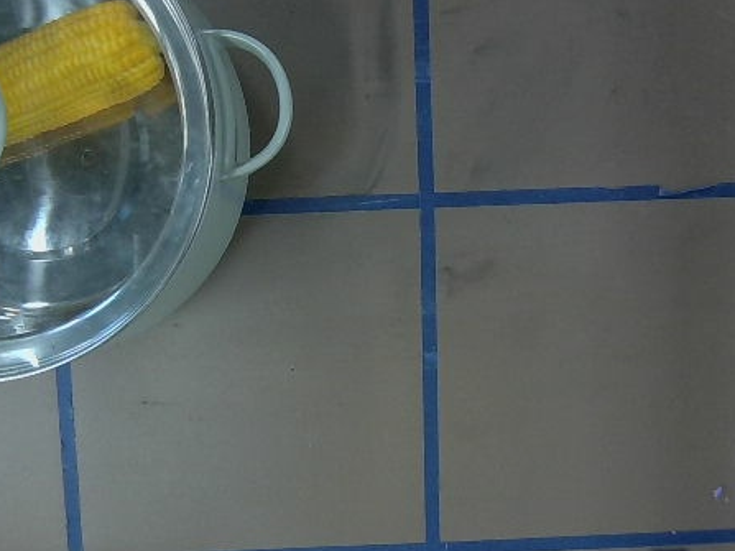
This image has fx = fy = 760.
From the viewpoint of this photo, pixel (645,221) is 507 mm away.
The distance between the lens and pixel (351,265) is 503 mm.
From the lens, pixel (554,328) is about 512 mm away.
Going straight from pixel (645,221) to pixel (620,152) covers 49 mm.
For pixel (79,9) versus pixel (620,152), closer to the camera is pixel (79,9).
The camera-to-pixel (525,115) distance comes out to 497 mm.
